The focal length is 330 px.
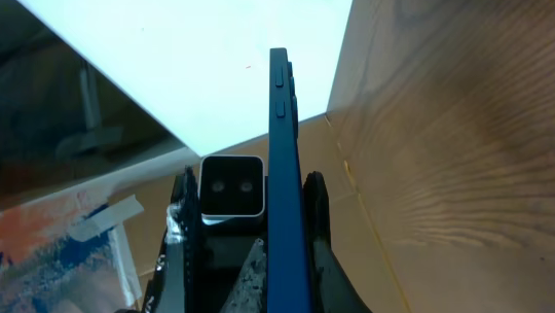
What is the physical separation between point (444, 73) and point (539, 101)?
102mm

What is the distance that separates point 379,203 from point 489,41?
0.48 m

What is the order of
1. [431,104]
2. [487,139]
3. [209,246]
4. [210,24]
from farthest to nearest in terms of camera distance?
[210,24]
[431,104]
[487,139]
[209,246]

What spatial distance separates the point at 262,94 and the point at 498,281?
1.522 ft

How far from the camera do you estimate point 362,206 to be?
818 mm

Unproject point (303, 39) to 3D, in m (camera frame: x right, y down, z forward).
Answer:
(0.040, -0.177, 0.500)

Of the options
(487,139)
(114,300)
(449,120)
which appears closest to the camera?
(487,139)

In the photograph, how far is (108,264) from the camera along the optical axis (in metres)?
0.84

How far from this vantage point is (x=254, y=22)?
42.5 centimetres

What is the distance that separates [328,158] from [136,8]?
0.60 metres

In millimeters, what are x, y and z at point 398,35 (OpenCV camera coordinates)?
(135, -134, 364)

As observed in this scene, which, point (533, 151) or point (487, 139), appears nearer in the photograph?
point (533, 151)

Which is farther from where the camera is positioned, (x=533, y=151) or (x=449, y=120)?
(x=449, y=120)

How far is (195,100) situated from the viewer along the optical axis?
1.956 ft

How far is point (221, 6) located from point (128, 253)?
693 millimetres

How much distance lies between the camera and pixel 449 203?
1.306 ft

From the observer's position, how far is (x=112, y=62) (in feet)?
1.42

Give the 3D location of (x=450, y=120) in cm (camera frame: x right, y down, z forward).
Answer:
(17.5, -3.6, 33.2)

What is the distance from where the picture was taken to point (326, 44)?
536 mm

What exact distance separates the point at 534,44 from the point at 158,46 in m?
0.39

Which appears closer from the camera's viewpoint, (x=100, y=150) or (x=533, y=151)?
(x=533, y=151)

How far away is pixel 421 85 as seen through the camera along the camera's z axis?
0.36 metres

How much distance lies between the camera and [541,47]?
8.02 inches
